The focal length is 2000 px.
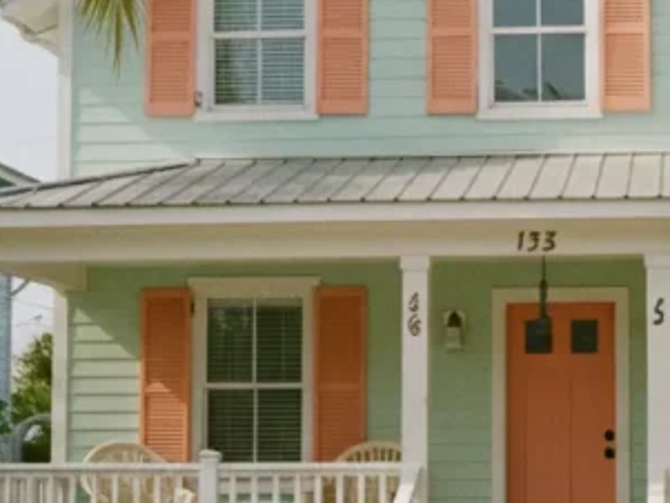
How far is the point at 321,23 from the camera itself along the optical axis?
50.7ft

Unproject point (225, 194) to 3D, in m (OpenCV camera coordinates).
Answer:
(-0.72, -0.38, 13.67)

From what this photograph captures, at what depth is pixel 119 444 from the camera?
14589mm

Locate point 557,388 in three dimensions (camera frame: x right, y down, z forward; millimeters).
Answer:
(1647, 1018, 14742)

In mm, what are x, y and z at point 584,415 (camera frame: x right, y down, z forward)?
(1841, 1215, 14701)

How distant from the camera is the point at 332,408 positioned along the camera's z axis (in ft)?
49.0

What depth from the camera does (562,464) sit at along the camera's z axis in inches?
578

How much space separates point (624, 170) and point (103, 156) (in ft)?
13.7

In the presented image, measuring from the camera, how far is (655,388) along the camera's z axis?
1267cm

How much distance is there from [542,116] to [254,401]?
3052mm

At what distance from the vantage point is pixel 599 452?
14.6m

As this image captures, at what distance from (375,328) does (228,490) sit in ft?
6.57

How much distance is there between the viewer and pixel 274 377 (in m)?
15.2

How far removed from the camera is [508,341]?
14.8 meters

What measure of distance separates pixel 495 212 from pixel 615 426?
2615mm

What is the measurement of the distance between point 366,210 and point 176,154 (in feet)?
9.84

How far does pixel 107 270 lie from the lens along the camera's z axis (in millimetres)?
15587
